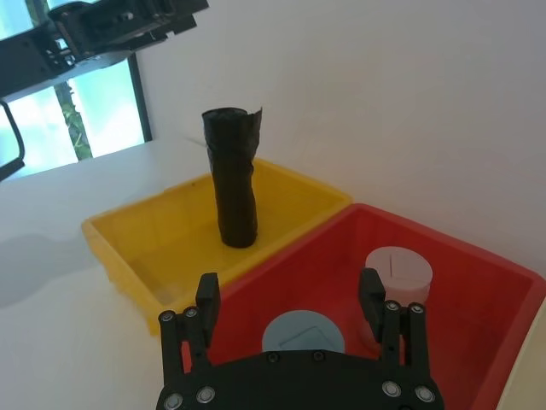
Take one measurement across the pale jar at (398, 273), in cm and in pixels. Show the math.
Physical size ≈ 4.9 cm
Endpoints: (367, 260), (429, 287)
Size in pixels = √((429 − 367)² + (287 − 260)²) = 68 px
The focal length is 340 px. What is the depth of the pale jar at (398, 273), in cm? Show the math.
Distance from the camera = focal length × physical size ÷ size in pixels = 340 × 4.9 ÷ 68 = 24.5 cm
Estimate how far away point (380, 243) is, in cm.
35.3
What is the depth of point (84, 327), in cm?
31.7
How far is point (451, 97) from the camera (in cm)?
32.8
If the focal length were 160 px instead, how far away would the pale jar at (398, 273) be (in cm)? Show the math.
Distance from the camera = focal length × physical size ÷ size in pixels = 160 × 4.9 ÷ 68 = 11.5 cm
